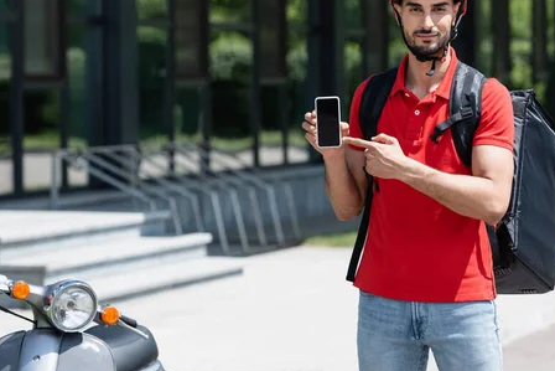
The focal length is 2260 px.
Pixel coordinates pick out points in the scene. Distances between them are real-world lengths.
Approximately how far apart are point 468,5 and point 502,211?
35809 mm

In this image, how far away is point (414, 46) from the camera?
6.59 m

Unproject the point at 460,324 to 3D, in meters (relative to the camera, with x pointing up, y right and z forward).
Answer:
(-0.40, 0.53, 6.57)

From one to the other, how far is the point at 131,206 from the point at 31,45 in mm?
2143

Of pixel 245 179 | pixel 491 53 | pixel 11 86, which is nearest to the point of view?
pixel 11 86

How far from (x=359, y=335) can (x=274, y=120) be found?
82.7 feet

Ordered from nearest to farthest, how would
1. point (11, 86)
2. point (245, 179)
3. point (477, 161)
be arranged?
point (477, 161) → point (11, 86) → point (245, 179)

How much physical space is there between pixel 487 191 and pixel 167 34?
21.4 meters

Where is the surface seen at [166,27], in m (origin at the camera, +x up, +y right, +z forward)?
(1.92, -1.35, 27.62)

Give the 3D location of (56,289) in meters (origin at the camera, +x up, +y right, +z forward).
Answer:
(-0.32, -0.69, 7.03)

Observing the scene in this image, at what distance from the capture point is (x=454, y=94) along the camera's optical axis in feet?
21.8

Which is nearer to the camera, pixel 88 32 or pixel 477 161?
pixel 477 161

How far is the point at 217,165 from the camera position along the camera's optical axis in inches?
1146

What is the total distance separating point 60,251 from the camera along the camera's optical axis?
18808mm

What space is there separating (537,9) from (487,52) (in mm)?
5102

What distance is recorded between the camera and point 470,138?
6.61m

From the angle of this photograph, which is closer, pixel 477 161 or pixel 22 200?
pixel 477 161

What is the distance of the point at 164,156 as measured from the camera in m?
27.2

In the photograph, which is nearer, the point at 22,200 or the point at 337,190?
the point at 337,190

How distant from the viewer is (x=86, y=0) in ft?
84.1

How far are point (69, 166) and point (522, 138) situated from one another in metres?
18.3

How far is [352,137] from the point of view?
6.73 metres

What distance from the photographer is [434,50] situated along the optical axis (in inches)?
259
